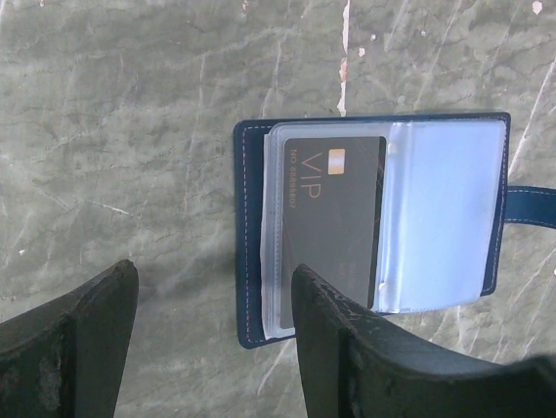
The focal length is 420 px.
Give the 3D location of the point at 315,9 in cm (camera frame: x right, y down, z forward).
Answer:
(1.5, -8.5, 18.5)

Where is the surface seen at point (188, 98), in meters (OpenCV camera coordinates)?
(-0.036, -0.044, 0.167)

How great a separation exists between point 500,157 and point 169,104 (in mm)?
172

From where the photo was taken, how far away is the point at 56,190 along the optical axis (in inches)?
5.97

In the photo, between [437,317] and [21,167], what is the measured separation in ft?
0.746

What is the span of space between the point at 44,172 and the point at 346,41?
0.140m

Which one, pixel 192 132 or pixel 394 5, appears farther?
pixel 394 5

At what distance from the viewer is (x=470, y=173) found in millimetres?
225

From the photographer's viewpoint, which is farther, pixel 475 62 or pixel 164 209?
pixel 475 62

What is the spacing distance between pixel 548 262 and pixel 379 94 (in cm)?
17.1

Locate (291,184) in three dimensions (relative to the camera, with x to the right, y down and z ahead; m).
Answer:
(0.005, -0.010, 0.183)

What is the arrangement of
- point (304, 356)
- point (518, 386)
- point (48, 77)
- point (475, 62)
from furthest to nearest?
point (475, 62)
point (48, 77)
point (304, 356)
point (518, 386)

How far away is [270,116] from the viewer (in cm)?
18.4

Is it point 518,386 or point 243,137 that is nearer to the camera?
point 518,386

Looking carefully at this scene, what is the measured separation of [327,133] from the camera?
0.186m

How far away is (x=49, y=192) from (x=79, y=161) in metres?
0.016

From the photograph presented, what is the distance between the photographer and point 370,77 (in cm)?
20.3

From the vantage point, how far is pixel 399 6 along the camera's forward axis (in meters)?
0.203

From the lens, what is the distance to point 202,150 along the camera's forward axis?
0.571 ft

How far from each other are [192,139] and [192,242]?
0.044 meters

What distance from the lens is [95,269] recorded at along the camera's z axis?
16.3 centimetres

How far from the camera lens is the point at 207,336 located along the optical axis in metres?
0.190

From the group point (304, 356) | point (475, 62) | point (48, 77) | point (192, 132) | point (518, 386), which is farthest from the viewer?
point (475, 62)
